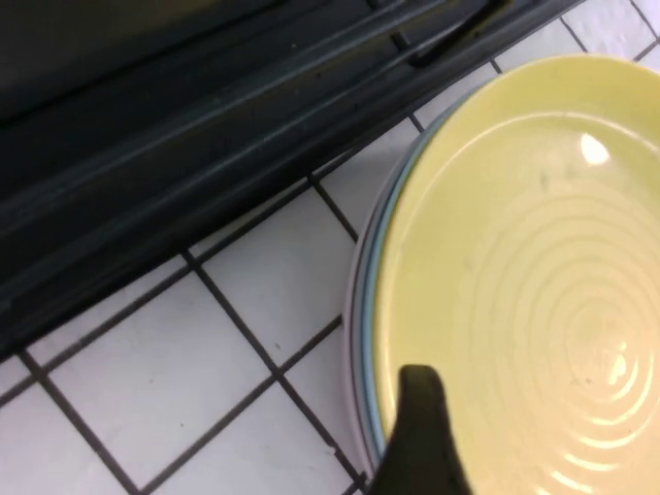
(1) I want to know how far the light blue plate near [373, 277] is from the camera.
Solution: Seen from the camera, the light blue plate near [373, 277] lies at a depth of 164 millimetres.
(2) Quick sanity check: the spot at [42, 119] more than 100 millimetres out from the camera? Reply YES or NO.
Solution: YES
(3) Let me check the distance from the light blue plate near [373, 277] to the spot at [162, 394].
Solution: The distance separating the light blue plate near [373, 277] and the spot at [162, 394] is roughly 64 millimetres.
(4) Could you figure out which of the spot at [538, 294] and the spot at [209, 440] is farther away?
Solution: From the camera's viewpoint, the farther of the spot at [538, 294] and the spot at [209, 440] is the spot at [538, 294].
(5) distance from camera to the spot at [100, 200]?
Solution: The spot at [100, 200] appears at a camera distance of 165 millimetres.
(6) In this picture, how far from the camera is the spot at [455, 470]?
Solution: The depth of the spot at [455, 470] is 78 millimetres.
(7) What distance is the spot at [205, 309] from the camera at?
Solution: From where the picture was taken, the spot at [205, 309] is about 179 millimetres away.
